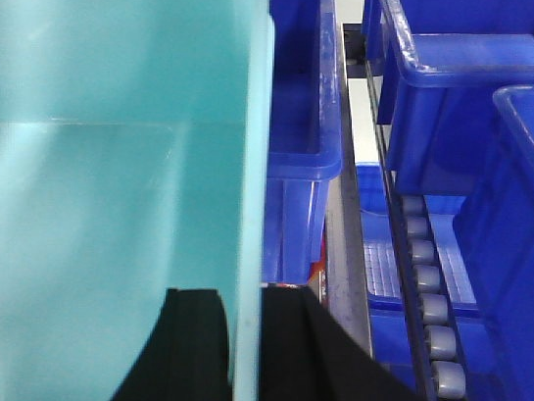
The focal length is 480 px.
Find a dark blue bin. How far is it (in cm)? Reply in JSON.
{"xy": [502, 221], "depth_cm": 42.8}
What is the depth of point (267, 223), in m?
0.434
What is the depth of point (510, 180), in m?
0.408
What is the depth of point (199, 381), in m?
0.082
